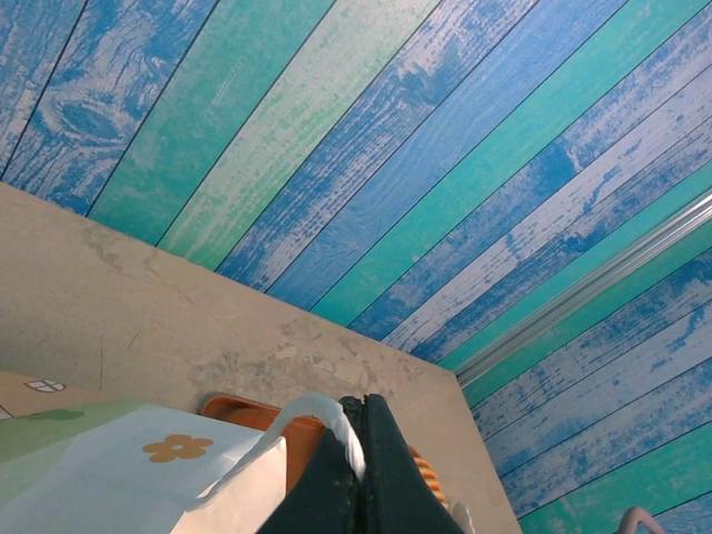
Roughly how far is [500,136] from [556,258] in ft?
1.084

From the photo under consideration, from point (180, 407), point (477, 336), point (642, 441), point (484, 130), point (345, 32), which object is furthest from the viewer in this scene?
point (477, 336)

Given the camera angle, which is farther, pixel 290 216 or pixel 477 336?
pixel 477 336

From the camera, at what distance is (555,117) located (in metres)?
0.635

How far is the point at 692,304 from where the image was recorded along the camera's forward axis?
0.770 metres

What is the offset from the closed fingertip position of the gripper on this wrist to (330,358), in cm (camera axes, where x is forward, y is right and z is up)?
(61.5, -4.5, -11.6)

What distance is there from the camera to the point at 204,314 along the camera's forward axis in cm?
57.7

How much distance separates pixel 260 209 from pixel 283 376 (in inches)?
9.40

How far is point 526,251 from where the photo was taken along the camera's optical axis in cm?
81.8

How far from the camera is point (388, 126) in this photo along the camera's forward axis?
1.929 feet

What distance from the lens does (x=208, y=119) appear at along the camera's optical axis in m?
0.526

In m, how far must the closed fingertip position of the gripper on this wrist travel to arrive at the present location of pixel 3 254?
0.500

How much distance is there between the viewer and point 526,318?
960mm

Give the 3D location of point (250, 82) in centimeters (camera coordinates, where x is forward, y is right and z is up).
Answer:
(51.0, -12.6, 21.8)

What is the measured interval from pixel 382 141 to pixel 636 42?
37.0 centimetres

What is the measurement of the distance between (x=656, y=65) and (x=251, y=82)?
0.564m

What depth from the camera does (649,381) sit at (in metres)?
0.769

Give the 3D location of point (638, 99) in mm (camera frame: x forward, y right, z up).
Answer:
(643, 419, 251)

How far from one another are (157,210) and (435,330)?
58.6 centimetres

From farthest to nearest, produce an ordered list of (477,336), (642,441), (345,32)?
(477,336)
(642,441)
(345,32)

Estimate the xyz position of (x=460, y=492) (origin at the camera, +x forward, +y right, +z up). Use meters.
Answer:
(0.713, 0.169, -0.371)

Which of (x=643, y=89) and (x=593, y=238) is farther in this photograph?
(x=593, y=238)

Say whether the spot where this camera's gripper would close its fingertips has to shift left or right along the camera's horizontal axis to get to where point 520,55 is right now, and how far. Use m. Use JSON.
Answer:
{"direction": "right", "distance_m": 0.211}

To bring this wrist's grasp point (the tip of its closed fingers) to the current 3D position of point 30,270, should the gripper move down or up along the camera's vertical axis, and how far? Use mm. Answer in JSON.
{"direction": "up", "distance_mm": 30}

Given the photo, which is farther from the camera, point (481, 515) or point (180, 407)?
point (481, 515)

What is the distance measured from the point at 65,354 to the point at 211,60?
0.344 meters

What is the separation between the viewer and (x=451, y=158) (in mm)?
645
